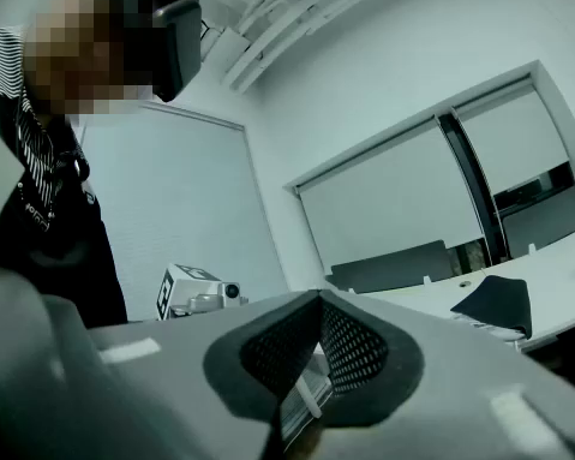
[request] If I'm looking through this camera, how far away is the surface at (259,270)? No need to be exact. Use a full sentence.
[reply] Relative to the camera, the surface at (259,270) sits at a depth of 48 in.
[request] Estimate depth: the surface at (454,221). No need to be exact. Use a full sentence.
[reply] The surface at (454,221) lies at roughly 33 in from the camera.
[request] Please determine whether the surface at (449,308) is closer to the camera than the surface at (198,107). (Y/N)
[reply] Y
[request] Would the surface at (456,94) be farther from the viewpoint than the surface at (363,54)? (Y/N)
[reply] N
